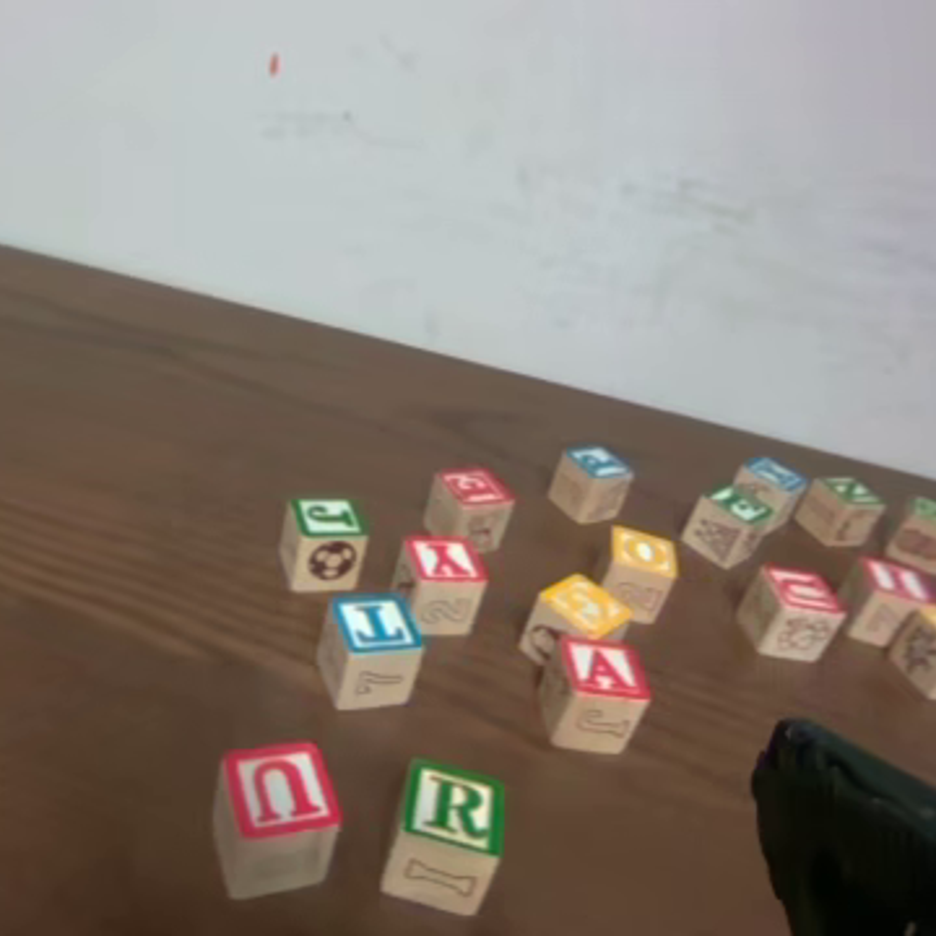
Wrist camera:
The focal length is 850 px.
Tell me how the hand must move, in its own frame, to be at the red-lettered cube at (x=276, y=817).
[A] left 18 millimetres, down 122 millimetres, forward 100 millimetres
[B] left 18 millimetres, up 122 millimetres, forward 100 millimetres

A

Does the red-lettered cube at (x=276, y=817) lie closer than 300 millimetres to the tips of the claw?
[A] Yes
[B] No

A

